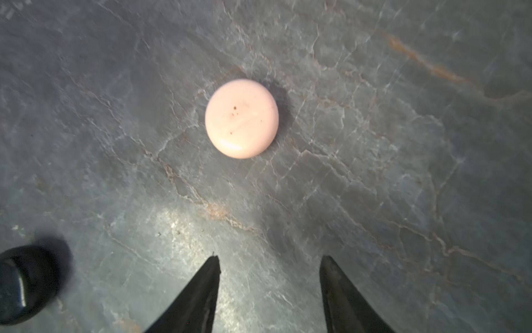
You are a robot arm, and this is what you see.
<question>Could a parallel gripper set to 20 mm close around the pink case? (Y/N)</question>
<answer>N.</answer>
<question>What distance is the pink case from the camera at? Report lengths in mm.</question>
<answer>117</answer>
